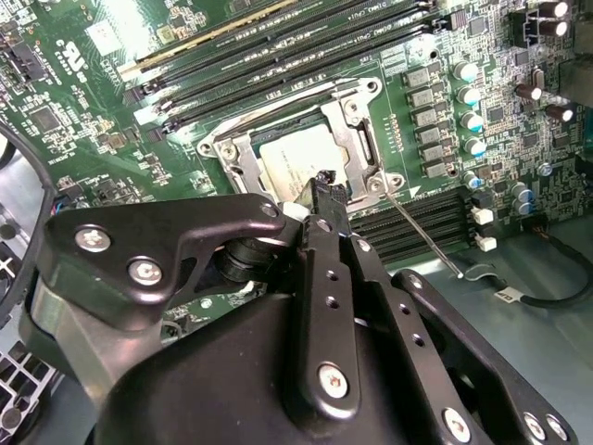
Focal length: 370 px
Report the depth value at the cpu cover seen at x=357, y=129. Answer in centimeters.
Depth: 19.5 centimeters.
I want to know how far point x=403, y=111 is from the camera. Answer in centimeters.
Around 19.2 centimeters.
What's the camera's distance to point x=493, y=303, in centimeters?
I'd estimate 20.3 centimeters.
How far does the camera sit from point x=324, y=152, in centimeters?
The depth is 19.6 centimeters.
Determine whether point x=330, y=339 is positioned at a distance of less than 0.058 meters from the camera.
no
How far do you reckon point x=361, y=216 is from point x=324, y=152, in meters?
Somewhere around 0.050 meters.
